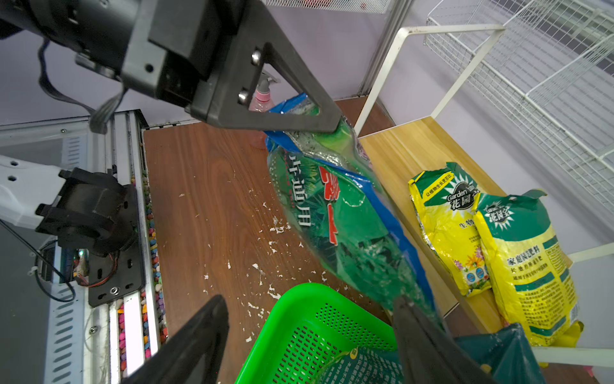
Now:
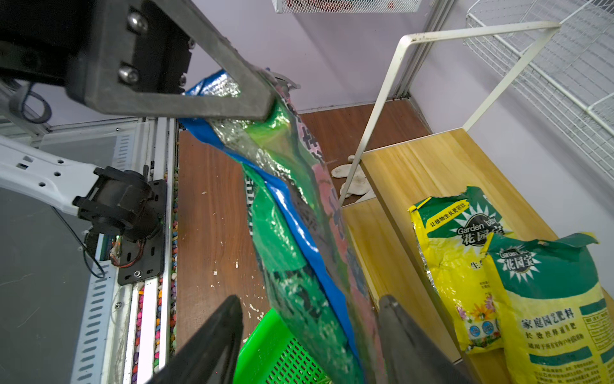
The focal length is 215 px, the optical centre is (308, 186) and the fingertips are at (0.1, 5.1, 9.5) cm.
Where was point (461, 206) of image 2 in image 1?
[448, 176]
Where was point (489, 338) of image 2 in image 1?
[481, 281]
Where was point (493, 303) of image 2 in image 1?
[482, 252]
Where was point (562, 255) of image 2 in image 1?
[526, 206]
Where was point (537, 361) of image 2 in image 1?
[520, 289]
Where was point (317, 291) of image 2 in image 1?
[396, 249]
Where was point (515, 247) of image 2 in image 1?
[495, 203]
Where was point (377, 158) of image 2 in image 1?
[367, 144]
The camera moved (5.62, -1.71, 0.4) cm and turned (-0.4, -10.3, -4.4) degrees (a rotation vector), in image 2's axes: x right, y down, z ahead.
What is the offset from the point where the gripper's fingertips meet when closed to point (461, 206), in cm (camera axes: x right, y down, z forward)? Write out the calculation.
Same point in image 1: (448, 176)
Lens distortion: small
Without the rotation = (448, 176) rotated by (0.4, 10.3, 4.4) degrees = (512, 187)
Parallax in x = 512 - 461 = 51 px
Pixels from centre = 512 - 308 = 204 px
Depth = (focal length · move right - pixels from centre · move ahead) / parallax = (215 · 5.62 - 204 · 0.4) / 51 = (1208.3 - 81.6) / 51 = 1126.7 / 51 = 22.1 cm
Right of the camera ≈ 15.7 cm
Down from the camera ≈ 1.9 cm
From the fingertips = (right, down, depth) - fingertips = (15.7, 1.9, 22.1) - (0.1, 5.1, 9.5) = (15.6, -3.2, 12.6) cm
Between the fingers? no
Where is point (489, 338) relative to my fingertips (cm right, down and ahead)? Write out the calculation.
Same point in image 1: (481, 281)
Lens distortion: small
Without the rotation = (481, 281) rotated by (0.4, 10.3, 4.4) degrees = (545, 314)
Parallax in x = 545 - 489 = 56 px
Pixels from centre = 545 - 308 = 237 px
Depth = (focal length · move right - pixels from centre · move ahead) / parallax = (215 · 5.62 - 237 · 0.4) / 56 = (1208.3 - 94.8) / 56 = 1113.5 / 56 = 19.9 cm
Right of the camera ≈ 16.7 cm
Down from the camera ≈ 13.1 cm
From the fingertips = (right, down, depth) - fingertips = (16.7, 13.1, 19.9) - (0.1, 5.1, 9.5) = (16.6, 8.0, 10.4) cm
Between the fingers? no
